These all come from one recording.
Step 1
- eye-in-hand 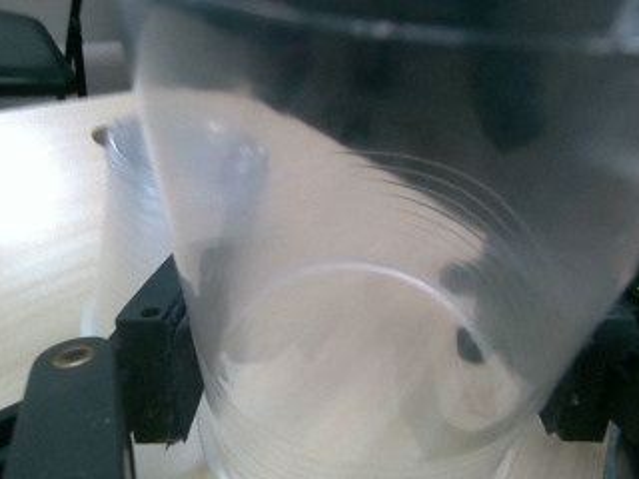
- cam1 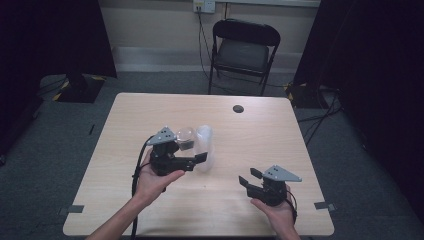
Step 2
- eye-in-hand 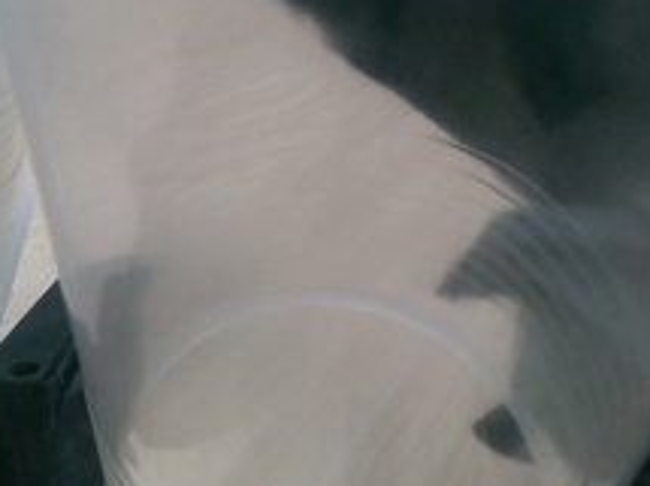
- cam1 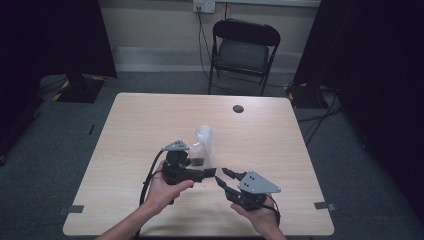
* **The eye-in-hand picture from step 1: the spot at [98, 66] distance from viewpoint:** 158.8 centimeters
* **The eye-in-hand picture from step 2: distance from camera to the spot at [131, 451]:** 7.7 centimeters
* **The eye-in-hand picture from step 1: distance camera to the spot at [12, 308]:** 27.3 centimeters
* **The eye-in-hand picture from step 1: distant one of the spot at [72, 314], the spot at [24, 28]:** the spot at [24, 28]
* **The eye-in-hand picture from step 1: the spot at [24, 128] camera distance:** 41.1 centimeters
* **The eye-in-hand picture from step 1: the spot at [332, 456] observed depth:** 7.9 centimeters
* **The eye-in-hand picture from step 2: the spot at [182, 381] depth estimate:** 7.4 centimeters
